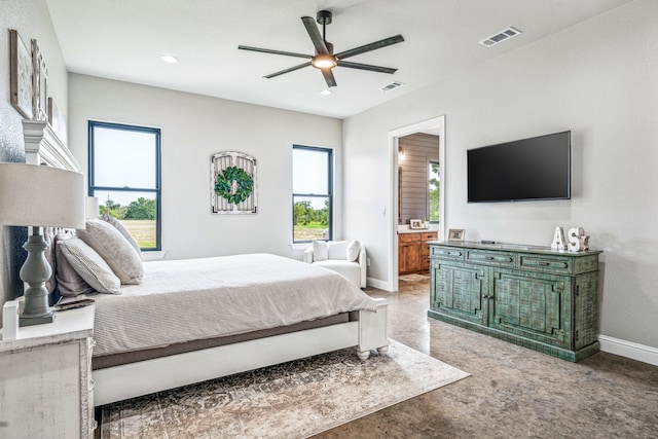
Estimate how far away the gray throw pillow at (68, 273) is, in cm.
217.0
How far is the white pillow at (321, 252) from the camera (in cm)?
575.8
